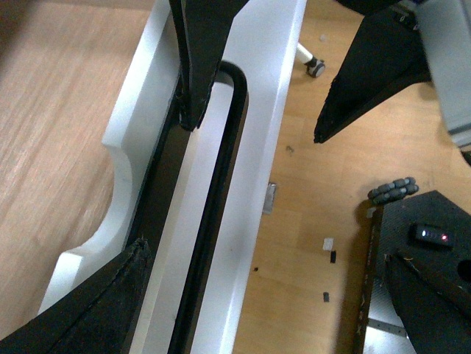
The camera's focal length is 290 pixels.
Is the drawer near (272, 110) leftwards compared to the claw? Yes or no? No
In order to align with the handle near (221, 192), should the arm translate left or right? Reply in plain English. To grasp the handle near (221, 192), the jaws have to slide left.
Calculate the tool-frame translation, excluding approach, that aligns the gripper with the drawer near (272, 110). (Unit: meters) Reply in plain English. The sideways and vertical offset from the gripper's axis to the drawer near (272, 110) is 0.032 meters to the right and 0.025 meters down.
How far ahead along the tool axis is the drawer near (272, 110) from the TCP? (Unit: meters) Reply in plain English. Depth-wise, along the approach, the drawer near (272, 110) lies in front of the fingers by 0.239 meters.
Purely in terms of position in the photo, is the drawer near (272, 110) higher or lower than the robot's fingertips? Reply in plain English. The drawer near (272, 110) is higher in the photo.
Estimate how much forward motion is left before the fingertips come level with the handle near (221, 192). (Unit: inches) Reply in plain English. Moving straight along its axis, the tool tip reaches the level of the handle near (221, 192) after 1.5 inches.
